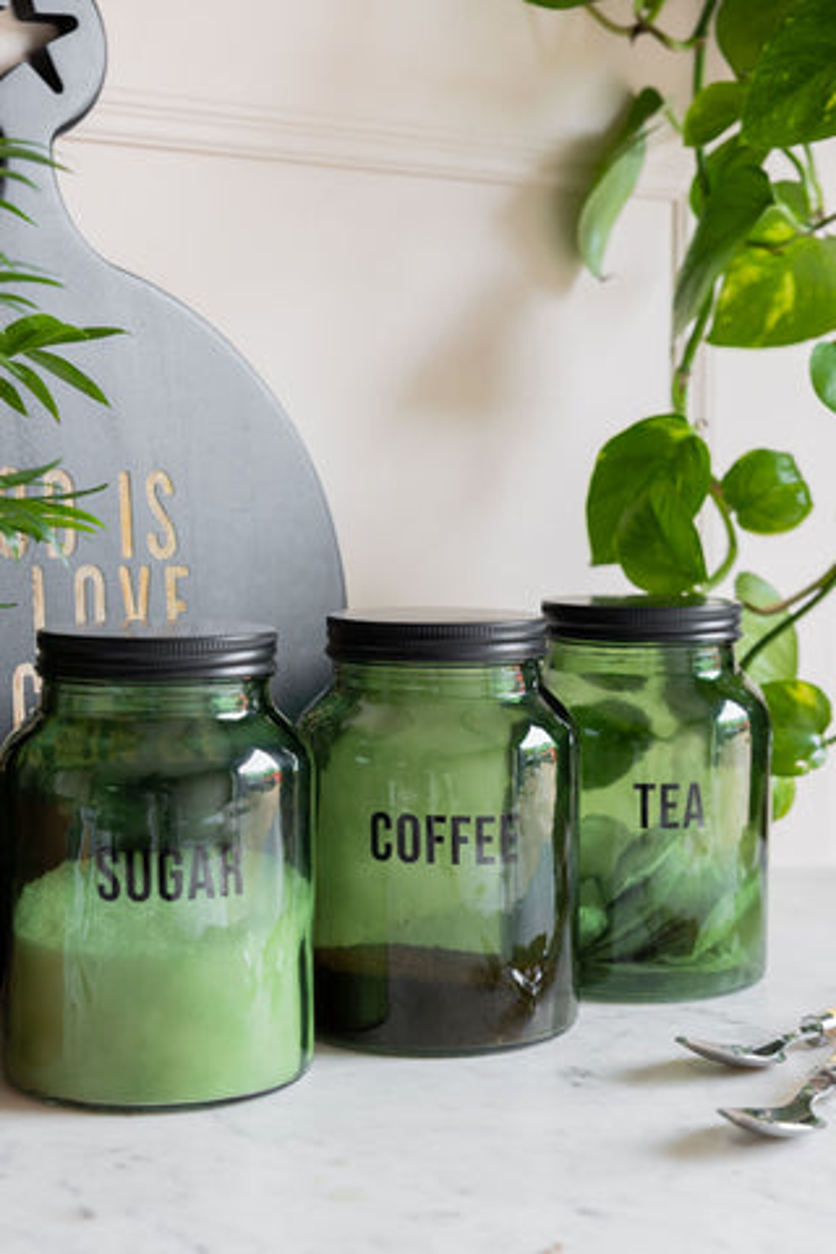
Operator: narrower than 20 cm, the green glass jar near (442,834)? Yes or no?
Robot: yes
